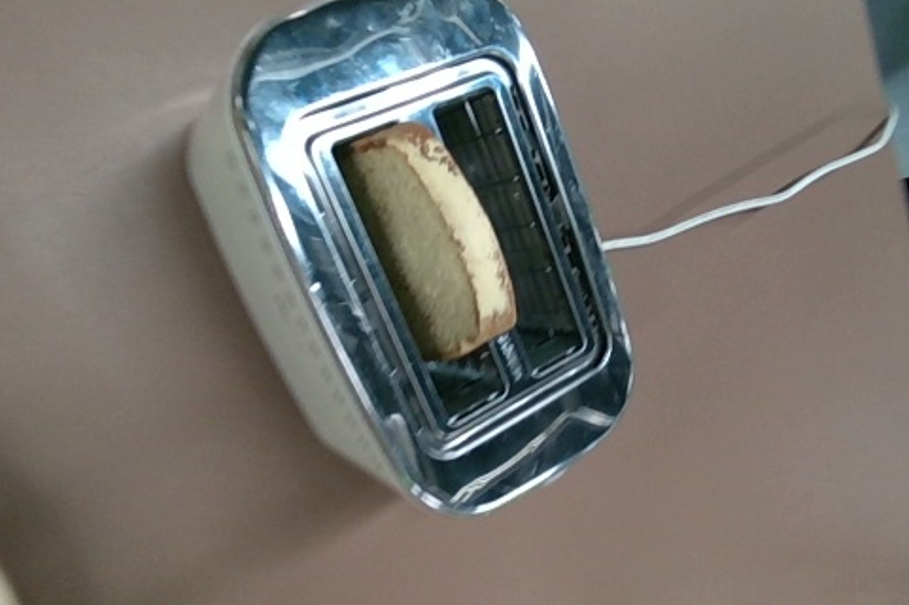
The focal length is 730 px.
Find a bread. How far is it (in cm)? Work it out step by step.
Location: (433, 241)
Edge pixels: (386, 129), (480, 344)
Apparent size = √((480 - 386)² + (344 - 129)²) = 235 px
Physical size ≈ 9.8 cm
Depth = focal length · physical size / apparent size = 730 · 9.8 / 235 = 30.4 cm
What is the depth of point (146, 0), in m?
0.418
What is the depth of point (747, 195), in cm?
67.5
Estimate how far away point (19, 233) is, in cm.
40.1
